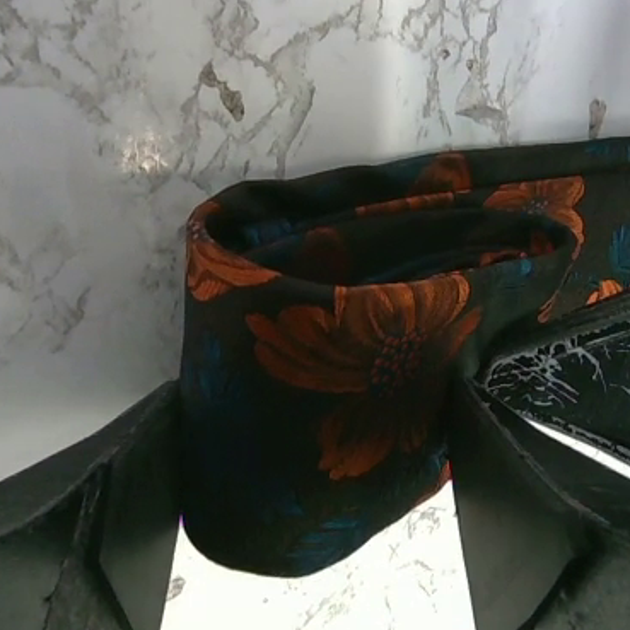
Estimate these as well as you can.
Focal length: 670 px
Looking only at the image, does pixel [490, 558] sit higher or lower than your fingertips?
lower

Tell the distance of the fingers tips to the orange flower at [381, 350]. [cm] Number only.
3.3

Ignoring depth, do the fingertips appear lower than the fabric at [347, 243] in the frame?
yes

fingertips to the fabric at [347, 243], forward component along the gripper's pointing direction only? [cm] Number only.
2.2

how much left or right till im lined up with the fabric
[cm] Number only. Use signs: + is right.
0.6

